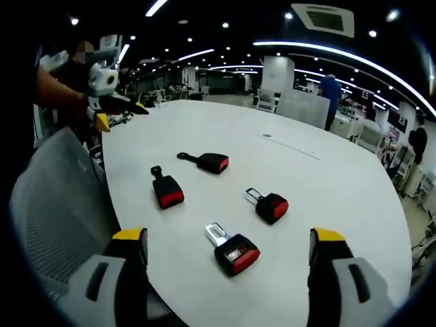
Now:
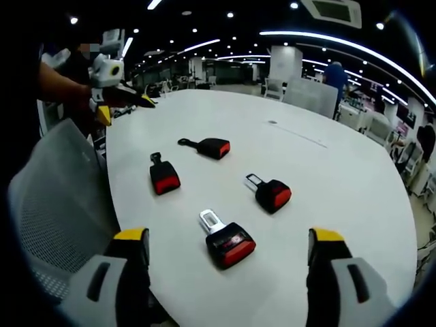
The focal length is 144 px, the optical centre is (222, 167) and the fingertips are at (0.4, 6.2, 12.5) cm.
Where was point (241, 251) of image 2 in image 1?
[247, 259]
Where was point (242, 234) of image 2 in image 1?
[247, 243]
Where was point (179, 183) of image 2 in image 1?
[183, 198]
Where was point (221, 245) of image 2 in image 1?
[229, 254]
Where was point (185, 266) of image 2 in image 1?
[195, 275]
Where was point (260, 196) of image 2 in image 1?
[260, 209]
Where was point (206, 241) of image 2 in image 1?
[215, 252]
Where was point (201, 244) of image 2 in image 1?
[209, 255]
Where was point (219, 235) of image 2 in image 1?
[227, 246]
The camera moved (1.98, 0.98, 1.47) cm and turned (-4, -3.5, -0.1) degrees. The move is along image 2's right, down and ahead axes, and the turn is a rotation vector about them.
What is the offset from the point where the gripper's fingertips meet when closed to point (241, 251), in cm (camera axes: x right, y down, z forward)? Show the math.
Match in image 1: (247, 259)
Lens distortion: too large to triangulate
Depth ≈ 14.3 cm
Right of the camera ≈ 2.1 cm
Down from the camera ≈ 9.6 cm
From the fingertips = (right, down, depth) − fingertips = (2.1, 9.6, 14.3) − (0.4, 6.2, 12.5) = (1.7, 3.4, 1.8) cm
If I closed now, would that point be between the fingertips? no
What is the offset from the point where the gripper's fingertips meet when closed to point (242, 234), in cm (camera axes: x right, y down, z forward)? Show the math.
Match in image 1: (247, 243)
Lens distortion: too large to triangulate
Depth ≈ 15.8 cm
Right of the camera ≈ 2.3 cm
Down from the camera ≈ 7.9 cm
From the fingertips = (right, down, depth) − fingertips = (2.3, 7.9, 15.8) − (0.4, 6.2, 12.5) = (1.9, 1.7, 3.3) cm
If I closed now, would that point be between the fingertips? no
